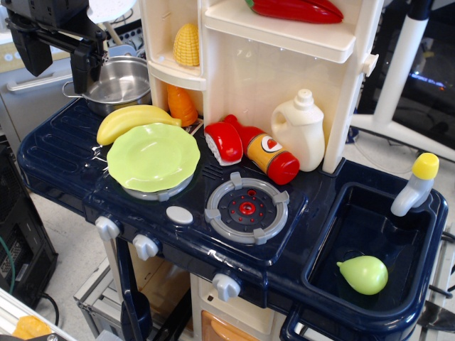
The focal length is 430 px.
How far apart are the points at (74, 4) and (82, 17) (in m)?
0.012
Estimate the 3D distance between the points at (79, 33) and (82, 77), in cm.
4.2
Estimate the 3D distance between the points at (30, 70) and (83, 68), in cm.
7.0
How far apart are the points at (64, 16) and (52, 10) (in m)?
0.014
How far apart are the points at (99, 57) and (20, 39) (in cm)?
7.6
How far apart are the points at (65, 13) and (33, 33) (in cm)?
4.5
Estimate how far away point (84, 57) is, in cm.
37.3
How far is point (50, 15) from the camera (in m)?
0.356
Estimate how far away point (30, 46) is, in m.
0.398
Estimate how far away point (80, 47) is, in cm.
37.4
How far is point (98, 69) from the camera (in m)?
0.409
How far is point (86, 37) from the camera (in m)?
0.363
